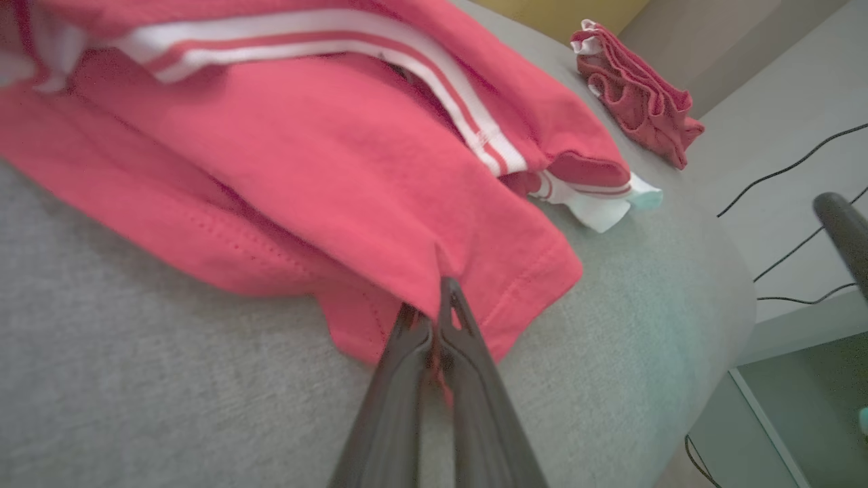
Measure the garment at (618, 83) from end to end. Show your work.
Physical size ~ 17.3 cm
Endpoints: (573, 48), (692, 140)
Apparent size = sqrt((692 - 573)**2 + (140 - 48)**2) = 150 px
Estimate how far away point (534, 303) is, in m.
0.130
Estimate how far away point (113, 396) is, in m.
0.075
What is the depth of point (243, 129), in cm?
8.8
